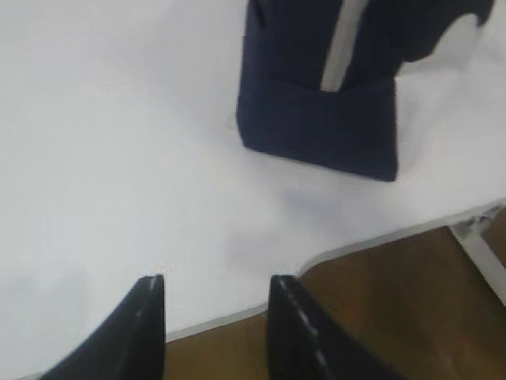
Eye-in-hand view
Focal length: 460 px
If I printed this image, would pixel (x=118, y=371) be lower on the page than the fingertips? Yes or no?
yes

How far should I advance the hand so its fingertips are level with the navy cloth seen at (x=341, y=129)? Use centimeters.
25.9 centimeters

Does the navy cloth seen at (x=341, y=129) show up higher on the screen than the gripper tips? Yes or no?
yes

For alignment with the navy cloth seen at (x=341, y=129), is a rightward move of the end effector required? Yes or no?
yes

